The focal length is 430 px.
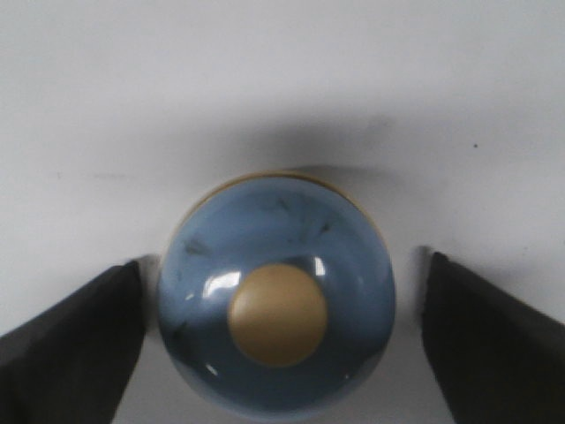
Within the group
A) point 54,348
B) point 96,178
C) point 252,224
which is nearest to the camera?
point 54,348

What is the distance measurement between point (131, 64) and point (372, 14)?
0.073m

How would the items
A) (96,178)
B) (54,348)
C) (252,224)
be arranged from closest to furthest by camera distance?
1. (54,348)
2. (252,224)
3. (96,178)

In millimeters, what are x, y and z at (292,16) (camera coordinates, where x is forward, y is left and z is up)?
(130, -3, 53)

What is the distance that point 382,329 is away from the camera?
0.323 feet

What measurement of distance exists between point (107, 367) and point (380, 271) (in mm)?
63

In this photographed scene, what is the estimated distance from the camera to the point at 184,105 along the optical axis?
5.07 inches

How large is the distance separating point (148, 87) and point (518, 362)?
11.4 centimetres

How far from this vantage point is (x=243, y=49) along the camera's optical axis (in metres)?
0.130

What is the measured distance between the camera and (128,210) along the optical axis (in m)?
0.128

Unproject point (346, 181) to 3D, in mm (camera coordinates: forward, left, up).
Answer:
(129, -19, 3)

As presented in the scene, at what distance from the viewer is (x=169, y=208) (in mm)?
128

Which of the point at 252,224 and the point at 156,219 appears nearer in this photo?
the point at 252,224

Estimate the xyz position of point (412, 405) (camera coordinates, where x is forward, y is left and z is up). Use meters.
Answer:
(0.128, -0.038, -0.062)

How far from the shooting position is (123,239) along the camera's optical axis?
127 mm

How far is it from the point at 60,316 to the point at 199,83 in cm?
7.6

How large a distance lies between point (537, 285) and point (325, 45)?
0.313 feet

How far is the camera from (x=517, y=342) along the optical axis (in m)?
0.074

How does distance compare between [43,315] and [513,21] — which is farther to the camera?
[513,21]

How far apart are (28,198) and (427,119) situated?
12.0 cm

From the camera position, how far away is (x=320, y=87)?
130 millimetres

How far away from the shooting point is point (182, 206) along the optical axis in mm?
128
